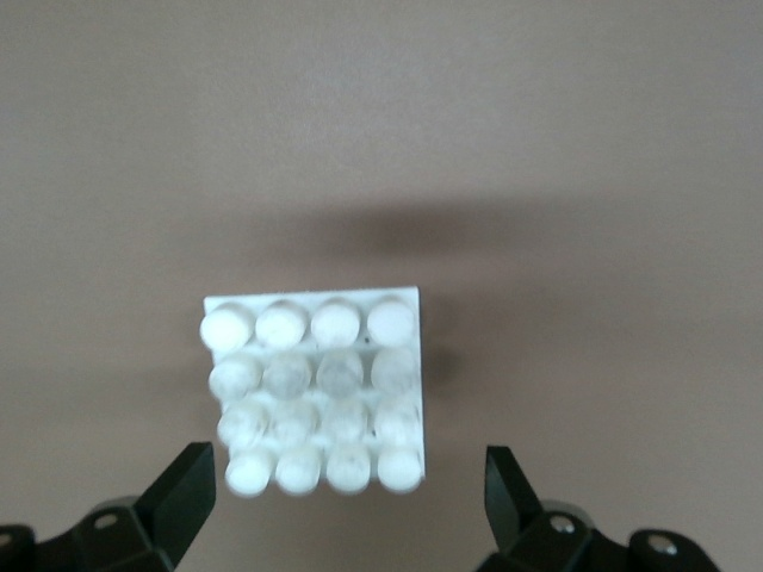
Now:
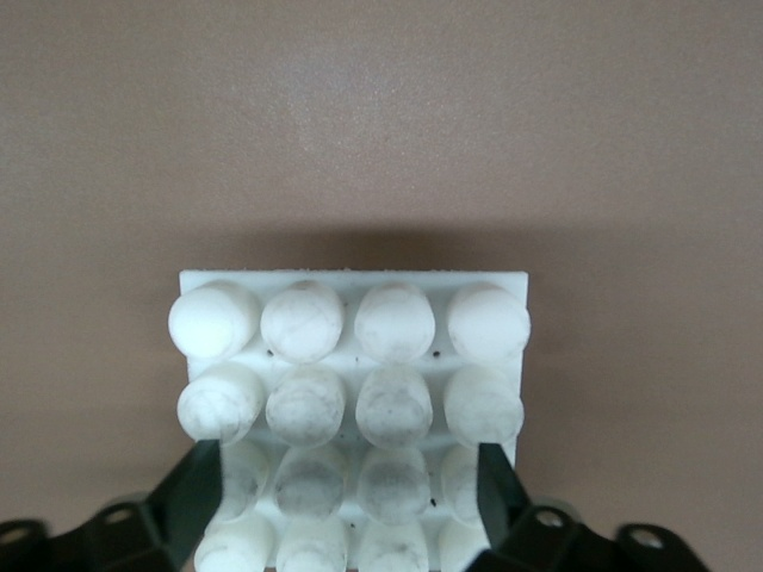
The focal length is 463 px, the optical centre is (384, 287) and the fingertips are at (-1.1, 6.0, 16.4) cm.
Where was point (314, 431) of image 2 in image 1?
[291, 390]
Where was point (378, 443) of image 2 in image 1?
[331, 396]
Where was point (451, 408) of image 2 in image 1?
[373, 373]
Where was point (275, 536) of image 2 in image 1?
[275, 458]
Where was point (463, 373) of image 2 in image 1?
[381, 352]
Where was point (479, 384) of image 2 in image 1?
[389, 358]
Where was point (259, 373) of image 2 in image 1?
[257, 357]
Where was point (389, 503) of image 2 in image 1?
[341, 433]
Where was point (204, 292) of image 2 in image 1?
[220, 312]
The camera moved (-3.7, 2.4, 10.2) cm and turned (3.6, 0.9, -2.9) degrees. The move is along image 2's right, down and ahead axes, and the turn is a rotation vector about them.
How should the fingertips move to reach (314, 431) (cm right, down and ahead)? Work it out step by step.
Match in image 1: (291, 390)
Lens distortion: small
Without the rotation = (291, 390) rotated by (-3.6, -0.9, 2.9) degrees = (276, 416)
Disparity in x = 276 - 314 = -38 px
Pixels from centre = 276 - 384 = -108 px
Depth = (focal length × move right - pixels from centre × move ahead) / disparity = (463 × (-3.7) - (-108) × 10.2) / (-38) = (-1713.1 - (-1101.6)) / (-38) = -611.5 / (-38) = 16.1 cm
Right of the camera = (x - centre x) × depth / focal length = (314 - 384) × 16.1 / 463 = -2.4 cm
Down from the camera = (y - centre y) × depth / focal length = (431 - 287) × 16.1 / 463 = 5.0 cm
From the fingertips = (right, down, depth) - fingertips = (-2.4, 5.0, 16.1) - (-1.1, 6.0, 16.4) = (-1.3, -1.0, -0.3) cm
If I closed now, would that point be between the fingertips? maybe
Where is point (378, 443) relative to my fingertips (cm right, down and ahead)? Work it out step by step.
Match in image 1: (331, 396)
Lens distortion: small
Without the rotation = (331, 396) rotated by (-3.6, -0.9, 2.9) degrees = (316, 424)
Disparity in x = 316 - 378 = -62 px
Pixels from centre = 316 - 384 = -68 px
Depth = (focal length × move right - pixels from centre × move ahead) / disparity = (463 × (-3.7) - (-68) × 10.2) / (-62) = (-1713.1 - (-693.6)) / (-62) = -1019.5 / (-62) = 16.4 cm
Right of the camera = (x - centre x) × depth / focal length = (378 - 384) × 16.4 / 463 = -0.2 cm
Down from the camera = (y - centre y) × depth / focal length = (443 - 287) × 16.4 / 463 = 5.5 cm
From the fingertips = (right, down, depth) - fingertips = (-0.2, 5.5, 16.4) - (-1.1, 6.0, 16.4) = (0.9, -0.5, 0.0) cm
If I closed now, would that point be between the fingertips? yes
